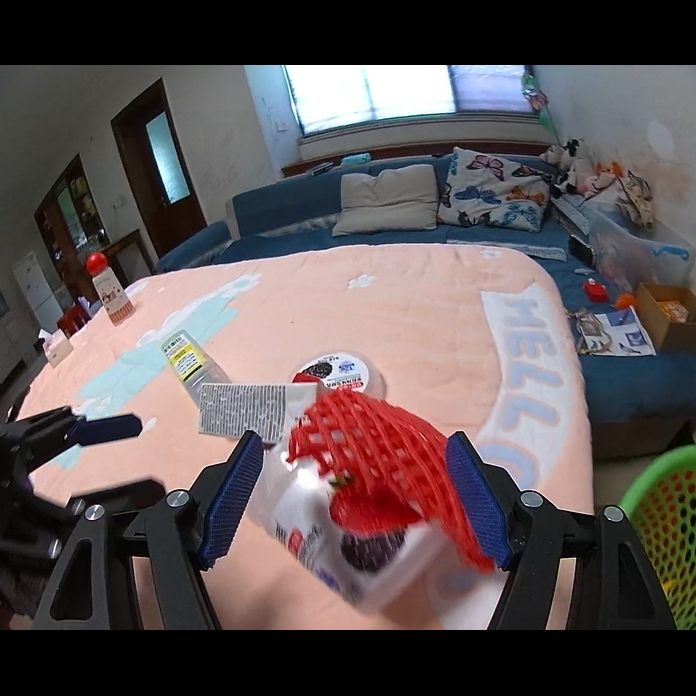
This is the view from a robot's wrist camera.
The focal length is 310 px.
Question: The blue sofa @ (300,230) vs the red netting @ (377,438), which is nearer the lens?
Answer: the red netting

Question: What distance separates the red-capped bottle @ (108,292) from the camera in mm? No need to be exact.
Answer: 589 millimeters

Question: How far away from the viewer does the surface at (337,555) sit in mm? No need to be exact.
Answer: 116 millimeters

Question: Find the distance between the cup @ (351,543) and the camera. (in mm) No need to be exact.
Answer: 117 millimeters

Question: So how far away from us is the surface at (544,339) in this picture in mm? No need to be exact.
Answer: 291 millimeters

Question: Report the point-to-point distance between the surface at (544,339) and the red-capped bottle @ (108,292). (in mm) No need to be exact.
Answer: 863 millimeters

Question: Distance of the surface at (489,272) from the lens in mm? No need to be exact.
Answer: 418 millimeters

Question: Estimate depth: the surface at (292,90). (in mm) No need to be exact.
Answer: 2028 millimeters

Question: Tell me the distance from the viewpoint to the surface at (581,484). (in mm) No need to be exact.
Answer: 165 millimeters

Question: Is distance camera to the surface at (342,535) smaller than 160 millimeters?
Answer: yes

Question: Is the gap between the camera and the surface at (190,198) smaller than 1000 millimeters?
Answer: no

